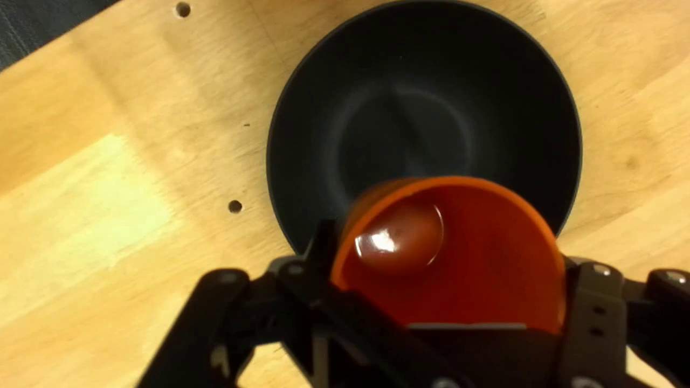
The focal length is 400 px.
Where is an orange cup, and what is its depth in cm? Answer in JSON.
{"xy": [449, 256], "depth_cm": 20.3}
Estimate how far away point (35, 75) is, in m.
0.26
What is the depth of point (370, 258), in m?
0.21
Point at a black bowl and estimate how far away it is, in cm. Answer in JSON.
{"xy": [425, 95], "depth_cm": 26.9}
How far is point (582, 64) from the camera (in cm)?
27.3
